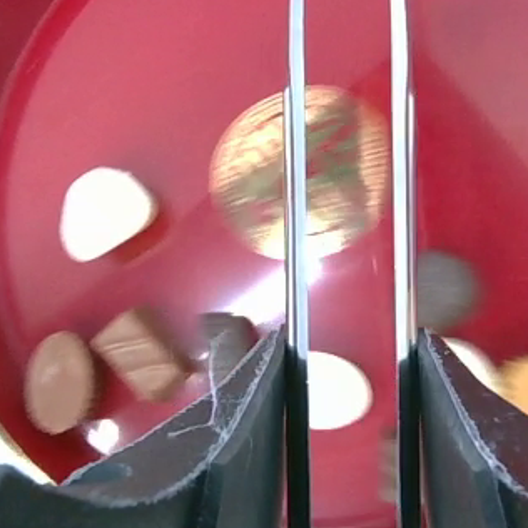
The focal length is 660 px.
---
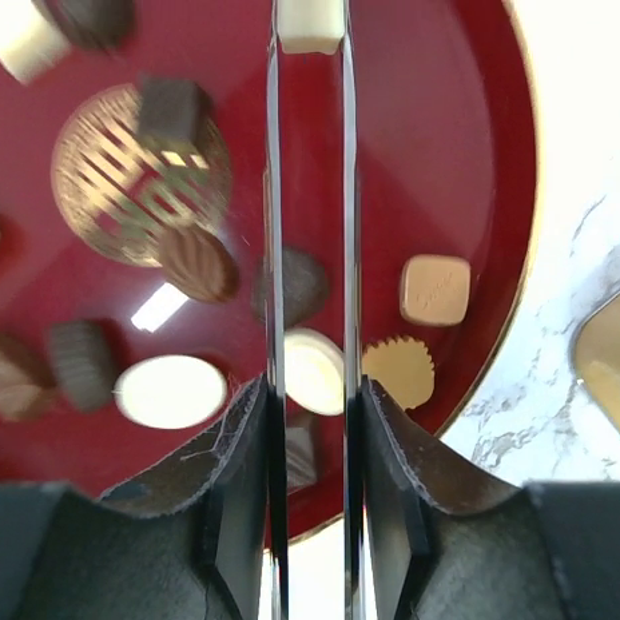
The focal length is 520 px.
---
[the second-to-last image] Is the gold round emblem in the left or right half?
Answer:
right
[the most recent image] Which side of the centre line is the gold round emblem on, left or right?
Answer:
left
